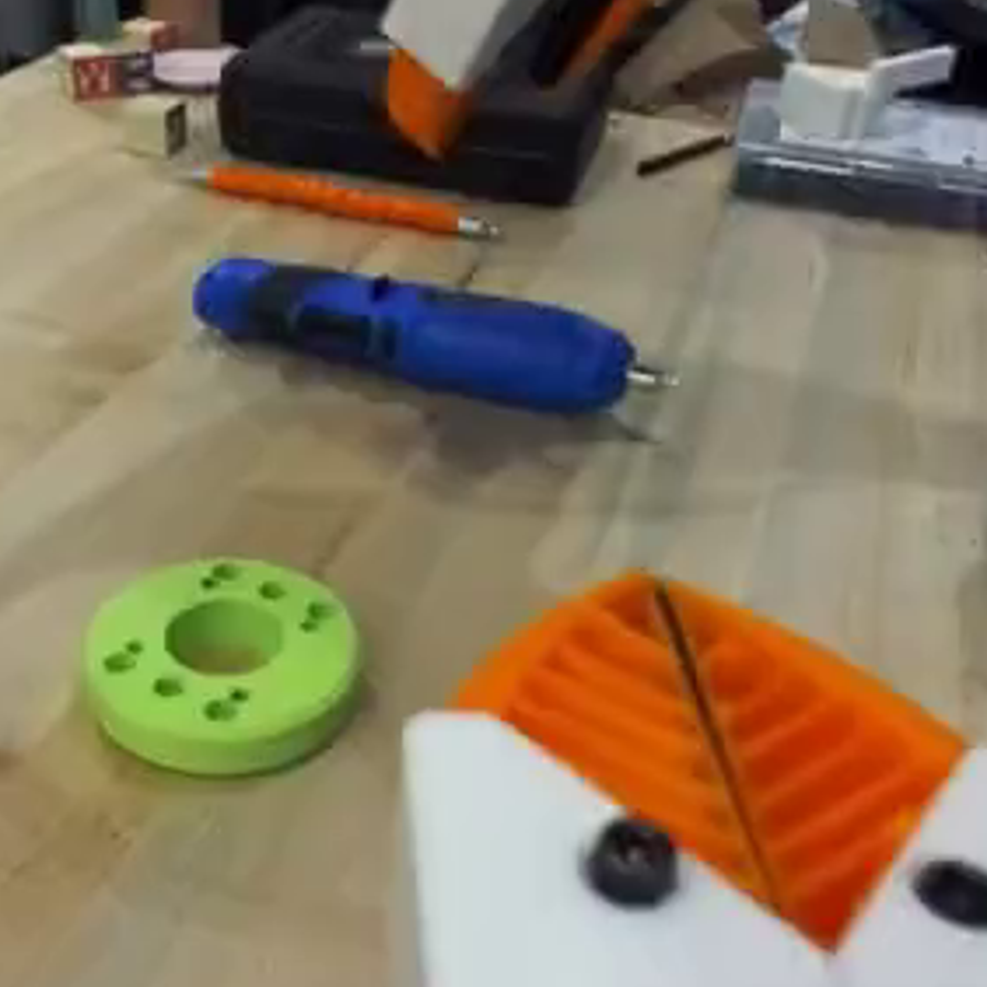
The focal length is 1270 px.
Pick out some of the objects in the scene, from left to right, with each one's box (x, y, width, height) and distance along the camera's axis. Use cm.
green plastic ring: [84, 556, 276, 221], 42.1 cm
orange pen: [189, 164, 311, 74], 76.3 cm
blue electric screwdriver: [192, 259, 480, 154], 54.9 cm
black plastic case: [217, 7, 392, 199], 78.1 cm

